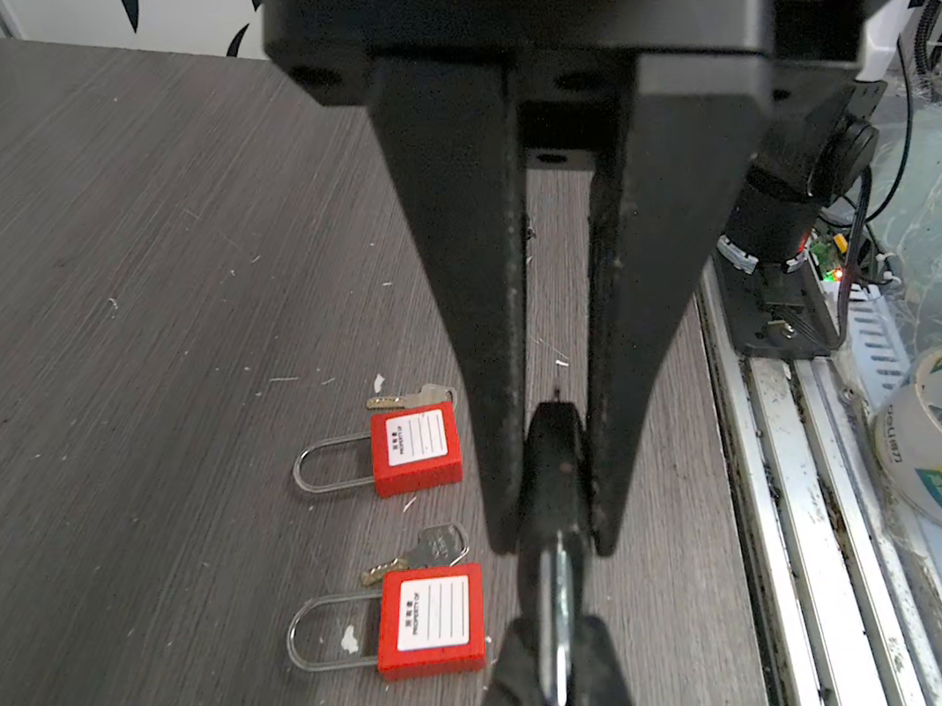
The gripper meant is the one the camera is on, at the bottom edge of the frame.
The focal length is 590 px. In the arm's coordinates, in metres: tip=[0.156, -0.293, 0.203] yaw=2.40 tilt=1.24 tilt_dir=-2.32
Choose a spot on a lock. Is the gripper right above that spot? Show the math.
Lock: pixel (552, 454)
Going straight down, the gripper lands at: (546, 659)
Error right in the picture: about 0.001 m
Error up in the picture: about 0.027 m
Picture right, in the arm's axes = (cos(yaw), sin(yaw)) = (cos(2.40), sin(2.40)) = (-0.737, 0.675)
Picture up, in the arm's axes = (-sin(yaw), cos(yaw)) = (-0.675, -0.737)
Move = error right * picture right + error up * picture up = 0.001 * (-0.737, 0.675) + 0.027 * (-0.675, -0.737) = (-0.019, -0.019) m
Goal = tip + move = (0.156, -0.293) + (-0.019, -0.019) = (0.137, -0.312) m
Distance to move = sqrt((-0.019)^2 + (-0.019)^2) = 0.027 m
Lined up (within 0.02 m)? 0.027 >= 0.02, so no
